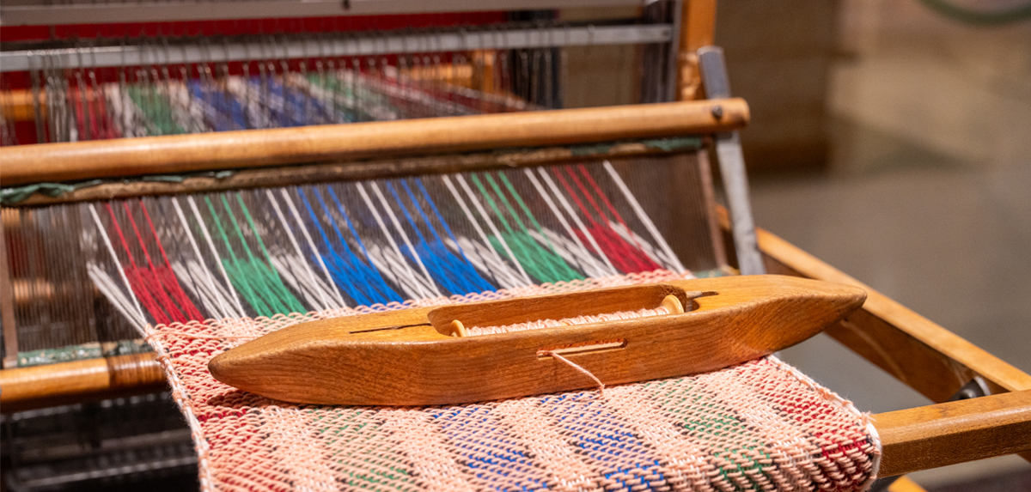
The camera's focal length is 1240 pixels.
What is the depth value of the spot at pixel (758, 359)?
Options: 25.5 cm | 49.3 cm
49.3 cm

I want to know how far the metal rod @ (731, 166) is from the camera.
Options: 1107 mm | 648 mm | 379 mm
648 mm

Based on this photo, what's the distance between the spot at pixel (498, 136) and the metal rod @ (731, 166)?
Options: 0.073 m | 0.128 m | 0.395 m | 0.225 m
0.128 m

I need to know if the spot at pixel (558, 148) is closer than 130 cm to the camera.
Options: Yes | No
Yes

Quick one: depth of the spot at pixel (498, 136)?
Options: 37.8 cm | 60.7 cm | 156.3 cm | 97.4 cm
60.7 cm

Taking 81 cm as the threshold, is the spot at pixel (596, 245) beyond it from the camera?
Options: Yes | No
No

